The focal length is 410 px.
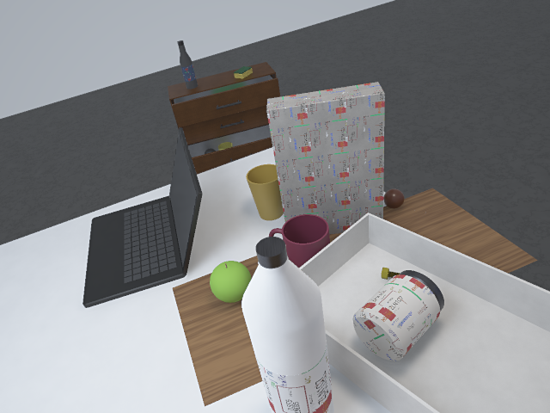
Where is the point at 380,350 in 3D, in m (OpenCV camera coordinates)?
(0.154, 0.212, 0.621)

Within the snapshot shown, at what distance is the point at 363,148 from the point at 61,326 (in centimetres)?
66.5

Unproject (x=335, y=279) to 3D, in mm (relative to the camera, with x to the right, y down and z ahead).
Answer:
(112, 135, 777)

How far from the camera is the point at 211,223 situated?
973 mm

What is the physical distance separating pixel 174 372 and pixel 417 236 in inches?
18.54

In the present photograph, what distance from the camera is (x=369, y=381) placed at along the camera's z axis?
576 millimetres

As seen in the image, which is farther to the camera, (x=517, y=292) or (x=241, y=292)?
(x=241, y=292)

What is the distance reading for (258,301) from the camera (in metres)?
0.42

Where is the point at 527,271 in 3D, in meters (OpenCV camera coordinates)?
(0.999, 0.257, 1.714)

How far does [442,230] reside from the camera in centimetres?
84.8

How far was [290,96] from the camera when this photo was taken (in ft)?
2.46

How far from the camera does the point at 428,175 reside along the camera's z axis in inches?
91.61

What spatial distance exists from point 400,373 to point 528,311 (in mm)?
218

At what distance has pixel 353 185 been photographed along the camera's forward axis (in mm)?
809

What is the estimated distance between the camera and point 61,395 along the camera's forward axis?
2.155 ft

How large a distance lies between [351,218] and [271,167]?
0.698ft

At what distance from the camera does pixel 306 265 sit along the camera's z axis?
0.71 meters

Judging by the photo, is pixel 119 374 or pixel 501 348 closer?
pixel 501 348

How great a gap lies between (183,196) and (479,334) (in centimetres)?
59.4

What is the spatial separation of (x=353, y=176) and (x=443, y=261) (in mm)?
216
